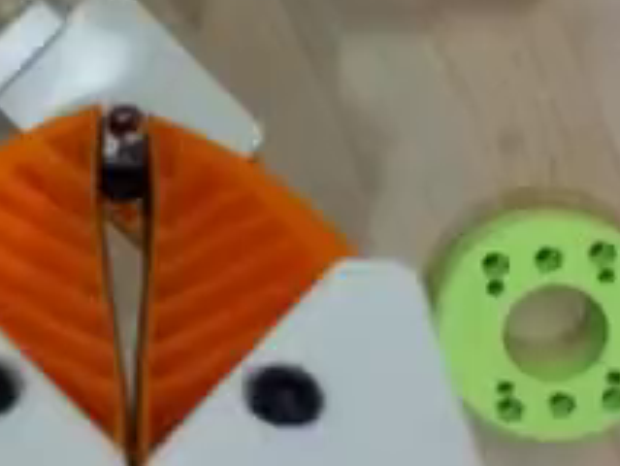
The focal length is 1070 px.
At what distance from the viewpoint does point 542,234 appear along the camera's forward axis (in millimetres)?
419

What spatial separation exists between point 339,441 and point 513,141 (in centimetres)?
31.0

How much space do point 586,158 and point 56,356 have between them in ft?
1.042

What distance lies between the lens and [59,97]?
0.760 feet

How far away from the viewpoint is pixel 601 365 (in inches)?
17.10

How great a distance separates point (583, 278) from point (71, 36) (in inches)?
9.96

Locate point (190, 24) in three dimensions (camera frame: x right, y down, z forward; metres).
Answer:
(-0.045, -0.080, 0.405)

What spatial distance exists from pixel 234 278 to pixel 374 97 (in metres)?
0.266

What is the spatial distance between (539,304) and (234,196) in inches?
11.36

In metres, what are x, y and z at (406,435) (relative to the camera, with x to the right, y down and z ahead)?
(0.011, 0.024, 0.136)

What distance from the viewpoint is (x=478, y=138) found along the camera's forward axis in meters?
0.428

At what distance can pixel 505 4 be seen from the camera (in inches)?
16.34

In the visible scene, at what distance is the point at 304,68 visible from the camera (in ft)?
1.359

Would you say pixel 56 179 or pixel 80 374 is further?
pixel 56 179

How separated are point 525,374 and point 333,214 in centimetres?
9.2

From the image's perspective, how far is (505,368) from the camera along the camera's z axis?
431 mm

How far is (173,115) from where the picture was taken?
240 millimetres

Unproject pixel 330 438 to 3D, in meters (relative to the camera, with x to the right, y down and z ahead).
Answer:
(0.002, 0.024, 0.135)

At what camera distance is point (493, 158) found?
1.413 feet
